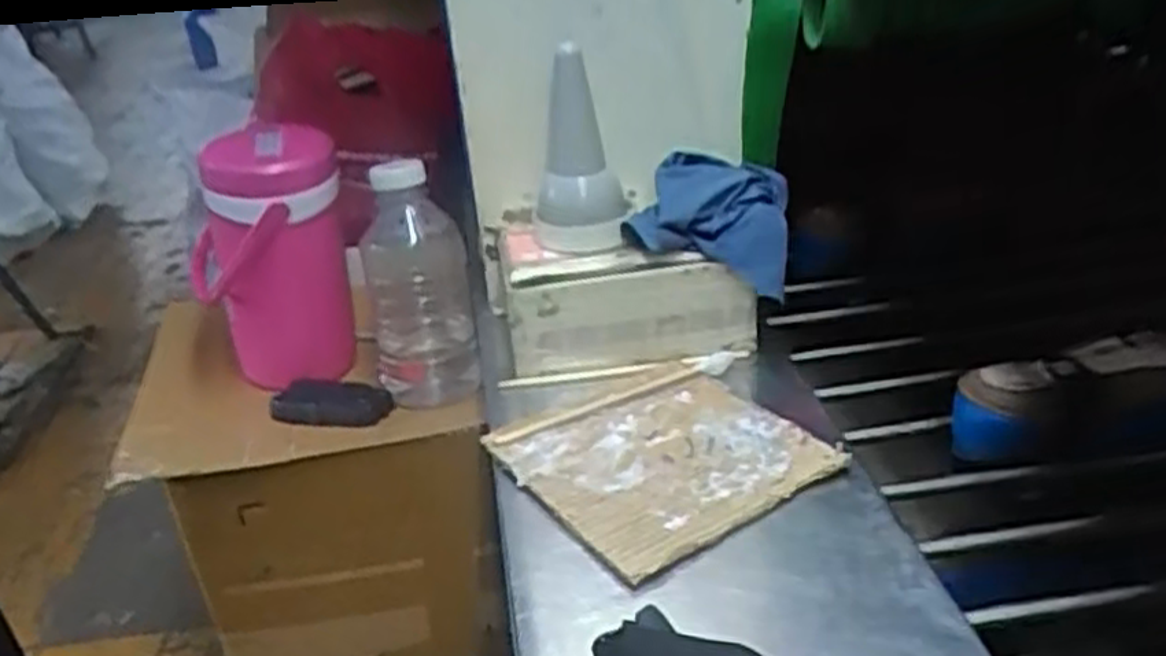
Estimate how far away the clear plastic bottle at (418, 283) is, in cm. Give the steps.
Edges: (399, 158), (436, 406)
Real span ≈ 22.5 cm
Span in pixels = √((436 − 399)² + (406 − 158)²) = 251 px
Focal length ≈ 990 px
Distance = focal length × real span ÷ span in pixels = 990 × 22.5 ÷ 251 = 88.7 cm
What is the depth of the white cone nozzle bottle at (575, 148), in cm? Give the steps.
Edges: (578, 46), (551, 250)
Real span ≈ 15.3 cm
Span in pixels = √((578 − 551)² + (250 − 46)²) = 206 px
Distance = focal length × real span ÷ span in pixels = 990 × 15.3 ÷ 206 = 73.5 cm
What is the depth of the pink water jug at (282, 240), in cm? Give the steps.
Edges: (255, 123), (281, 389)
Real span ≈ 24.5 cm
Span in pixels = √((281 − 255)² + (389 − 123)²) = 267 px
Distance = focal length × real span ÷ span in pixels = 990 × 24.5 ÷ 267 = 90.8 cm
